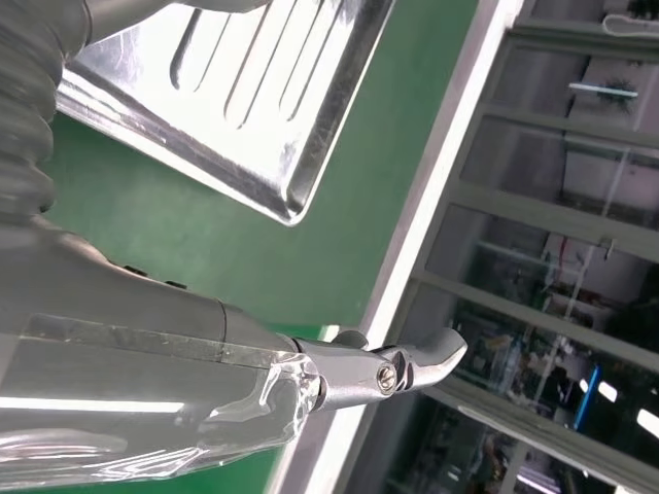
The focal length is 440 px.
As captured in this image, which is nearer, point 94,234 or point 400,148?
point 94,234

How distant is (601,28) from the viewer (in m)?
2.405

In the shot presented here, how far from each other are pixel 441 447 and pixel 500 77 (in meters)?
2.304

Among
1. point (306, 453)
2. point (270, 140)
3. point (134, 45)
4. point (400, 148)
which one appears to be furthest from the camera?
point (306, 453)

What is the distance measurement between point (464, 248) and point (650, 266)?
0.974m

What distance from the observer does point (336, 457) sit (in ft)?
7.795

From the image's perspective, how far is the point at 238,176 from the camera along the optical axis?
29.8 centimetres

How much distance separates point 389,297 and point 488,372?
0.734m

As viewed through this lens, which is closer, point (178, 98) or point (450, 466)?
point (178, 98)

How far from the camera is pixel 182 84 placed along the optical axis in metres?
0.249

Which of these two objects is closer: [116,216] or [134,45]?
[134,45]

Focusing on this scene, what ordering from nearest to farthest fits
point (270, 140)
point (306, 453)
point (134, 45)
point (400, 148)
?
point (134, 45)
point (270, 140)
point (400, 148)
point (306, 453)

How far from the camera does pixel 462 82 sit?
2422 mm

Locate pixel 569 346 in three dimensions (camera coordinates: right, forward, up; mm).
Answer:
(1313, 2344, -543)

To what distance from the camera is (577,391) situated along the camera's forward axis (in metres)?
2.294

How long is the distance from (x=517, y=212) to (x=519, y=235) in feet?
0.468

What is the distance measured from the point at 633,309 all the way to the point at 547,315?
1.391 feet

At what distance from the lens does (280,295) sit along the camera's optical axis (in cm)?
53.1

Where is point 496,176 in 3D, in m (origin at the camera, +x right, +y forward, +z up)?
(1.041, 2.710, 0.438)

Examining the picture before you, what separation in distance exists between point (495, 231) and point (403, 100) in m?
2.216

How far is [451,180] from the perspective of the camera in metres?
2.720

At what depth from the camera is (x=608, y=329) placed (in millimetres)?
2280

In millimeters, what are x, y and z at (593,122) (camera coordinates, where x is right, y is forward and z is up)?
(1549, 2519, 728)
